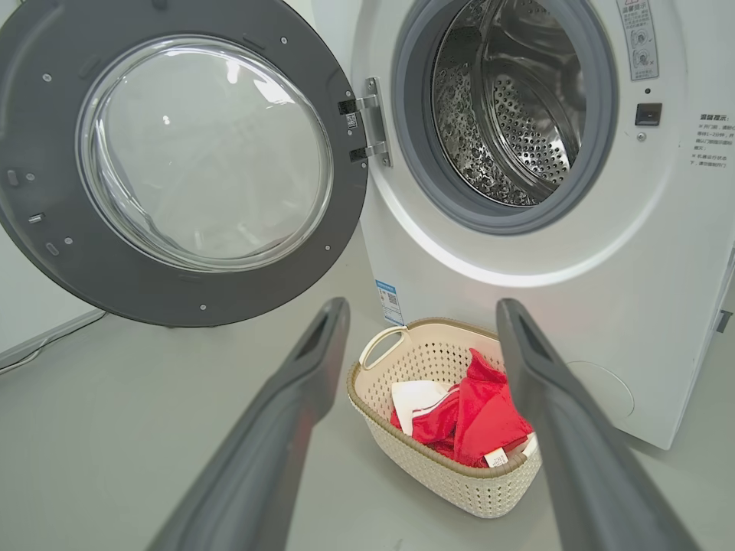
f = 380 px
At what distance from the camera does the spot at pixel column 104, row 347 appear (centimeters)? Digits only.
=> 116.3
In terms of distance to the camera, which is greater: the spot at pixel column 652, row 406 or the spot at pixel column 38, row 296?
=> spot at pixel column 38, row 296
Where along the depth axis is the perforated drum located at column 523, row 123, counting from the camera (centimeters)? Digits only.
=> 47.2
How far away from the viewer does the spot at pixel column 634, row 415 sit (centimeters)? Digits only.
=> 47.4
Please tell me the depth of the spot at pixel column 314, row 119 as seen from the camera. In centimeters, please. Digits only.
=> 54.9
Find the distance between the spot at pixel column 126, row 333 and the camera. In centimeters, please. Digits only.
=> 121.6
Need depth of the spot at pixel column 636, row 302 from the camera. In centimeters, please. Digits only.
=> 41.1
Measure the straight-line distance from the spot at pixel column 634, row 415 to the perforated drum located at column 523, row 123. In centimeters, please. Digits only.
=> 42.4
